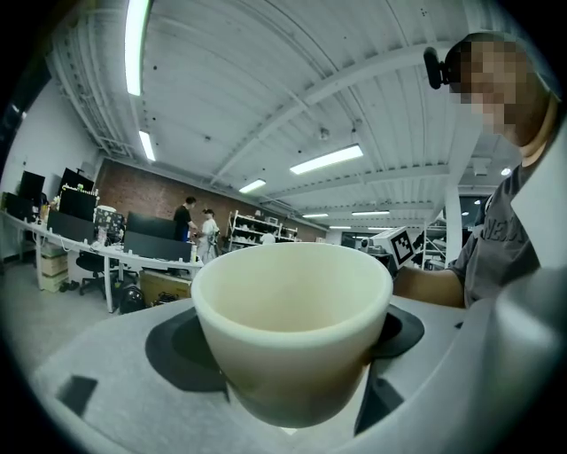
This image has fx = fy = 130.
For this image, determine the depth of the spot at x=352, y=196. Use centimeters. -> About 371.5 centimeters from the camera.
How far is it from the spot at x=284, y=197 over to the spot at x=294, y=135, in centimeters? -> Around 240.5 centimeters.
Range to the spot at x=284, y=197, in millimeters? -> Estimated at 4223 millimeters.
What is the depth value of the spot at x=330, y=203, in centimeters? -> Estimated at 447.8 centimeters.
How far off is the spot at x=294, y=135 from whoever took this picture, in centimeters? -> Roughly 188.2 centimeters from the viewpoint.
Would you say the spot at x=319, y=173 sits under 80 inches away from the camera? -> No.
